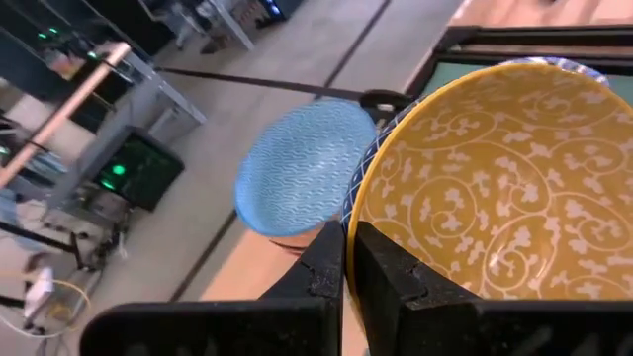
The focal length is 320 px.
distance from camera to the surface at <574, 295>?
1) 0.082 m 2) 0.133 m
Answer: 2) 0.133 m
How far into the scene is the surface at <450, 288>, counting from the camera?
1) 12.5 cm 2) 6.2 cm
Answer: 2) 6.2 cm
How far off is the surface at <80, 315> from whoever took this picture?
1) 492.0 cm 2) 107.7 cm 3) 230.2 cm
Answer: 3) 230.2 cm
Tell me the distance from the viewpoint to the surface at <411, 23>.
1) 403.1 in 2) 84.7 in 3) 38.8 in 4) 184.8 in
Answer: 2) 84.7 in
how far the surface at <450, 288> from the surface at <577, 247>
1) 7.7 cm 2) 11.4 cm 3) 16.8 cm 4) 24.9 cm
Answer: 2) 11.4 cm
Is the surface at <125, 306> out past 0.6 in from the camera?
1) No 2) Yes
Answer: 2) Yes
